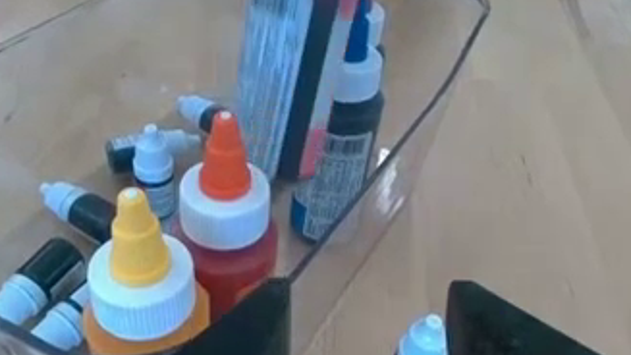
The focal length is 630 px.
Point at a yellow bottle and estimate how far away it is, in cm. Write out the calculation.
Pixel: (149, 309)
Endpoints: (91, 293), (187, 252)
Apparent size = sqrt((187 - 91)^2 + (293 - 252)^2) = 104 px
Physical size: about 2.5 cm
Depth = focal length * physical size / apparent size = 630 * 2.5 / 104 = 15.1 cm
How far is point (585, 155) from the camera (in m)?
0.380
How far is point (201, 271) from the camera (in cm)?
18.8
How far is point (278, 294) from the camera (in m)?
0.097
